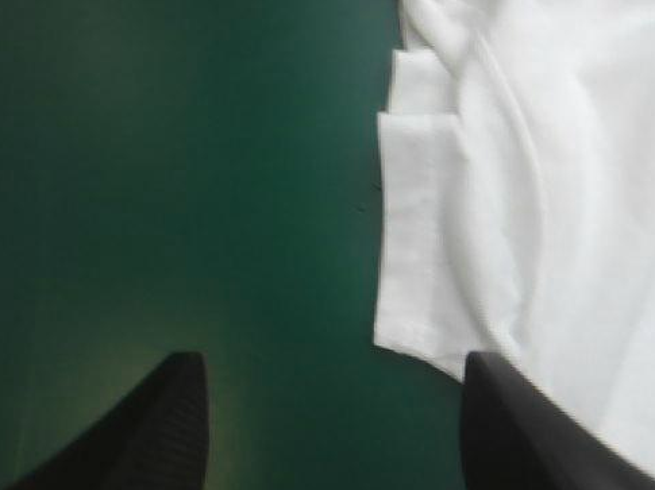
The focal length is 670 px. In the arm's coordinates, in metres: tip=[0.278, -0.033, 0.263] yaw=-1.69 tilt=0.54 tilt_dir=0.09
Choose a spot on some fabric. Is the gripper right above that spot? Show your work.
Fabric: at (575, 120)
Going straight down, the gripper lands at: (387, 358)
Offset right in the picture: about 0.085 m
Offset up in the picture: about 0.099 m
Picture right, in the arm's axes = (cos(yaw), sin(yaw)) = (cos(-1.69), sin(-1.69)) = (-0.119, -0.993)
Picture up, in the arm's axes = (-sin(yaw), cos(yaw)) = (0.993, -0.119)
Move = offset right * picture right + offset up * picture up = 0.085 * (-0.119, -0.993) + 0.099 * (0.993, -0.119) = (0.088, -0.096) m
Goal = tip + move = (0.278, -0.033) + (0.088, -0.096) = (0.366, -0.129) m
Length of the move = sqrt(0.088^2 + (-0.096)^2) = 0.130 m
Lined up (within 0.02 m)? 0.130 >= 0.02, so no
